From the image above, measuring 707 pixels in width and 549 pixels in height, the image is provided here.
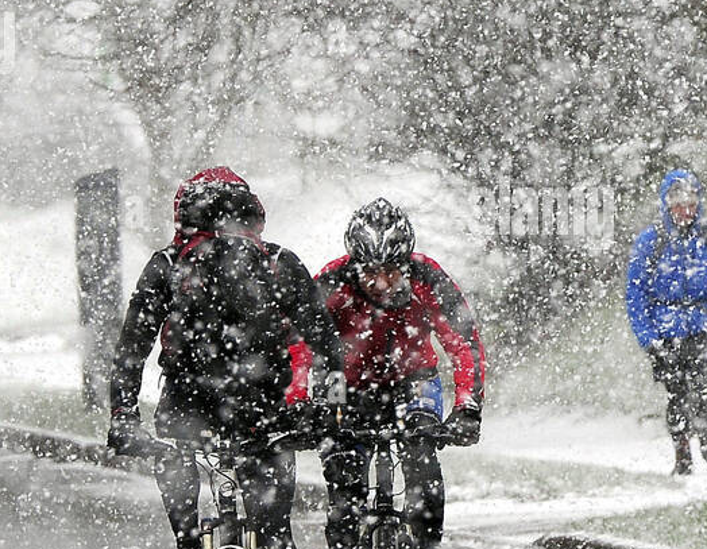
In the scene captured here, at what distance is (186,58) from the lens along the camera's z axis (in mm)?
24135

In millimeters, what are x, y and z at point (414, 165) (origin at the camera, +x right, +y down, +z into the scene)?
(566, -1008, 25833)

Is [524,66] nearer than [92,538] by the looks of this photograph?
No

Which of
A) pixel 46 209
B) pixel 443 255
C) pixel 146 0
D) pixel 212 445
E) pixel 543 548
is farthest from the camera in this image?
pixel 46 209

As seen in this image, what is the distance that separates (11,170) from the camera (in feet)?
180

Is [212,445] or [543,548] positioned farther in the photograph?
[543,548]

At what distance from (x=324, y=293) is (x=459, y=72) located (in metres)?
14.0

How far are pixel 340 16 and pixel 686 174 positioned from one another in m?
5.69

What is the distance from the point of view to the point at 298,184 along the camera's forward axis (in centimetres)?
4952

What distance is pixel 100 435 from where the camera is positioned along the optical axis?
2406 cm

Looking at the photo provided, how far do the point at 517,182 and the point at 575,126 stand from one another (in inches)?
35.1

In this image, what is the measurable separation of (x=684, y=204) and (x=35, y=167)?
123ft

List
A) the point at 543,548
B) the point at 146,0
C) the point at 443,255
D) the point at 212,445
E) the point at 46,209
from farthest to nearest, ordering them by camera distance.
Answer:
the point at 46,209 > the point at 443,255 > the point at 146,0 > the point at 543,548 > the point at 212,445

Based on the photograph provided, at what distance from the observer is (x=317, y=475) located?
19.7 meters

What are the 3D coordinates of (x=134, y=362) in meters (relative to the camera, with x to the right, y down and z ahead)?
(-0.71, 0.28, 9.15)

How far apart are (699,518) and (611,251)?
983 cm

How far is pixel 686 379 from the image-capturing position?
18472mm

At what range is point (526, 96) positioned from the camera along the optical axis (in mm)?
24018

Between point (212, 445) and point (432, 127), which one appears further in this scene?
point (432, 127)

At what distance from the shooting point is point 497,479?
19320mm

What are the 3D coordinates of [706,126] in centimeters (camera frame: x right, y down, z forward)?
(302, -127, 2382)

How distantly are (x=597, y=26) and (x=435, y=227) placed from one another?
8.13m

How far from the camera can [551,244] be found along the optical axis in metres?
25.6
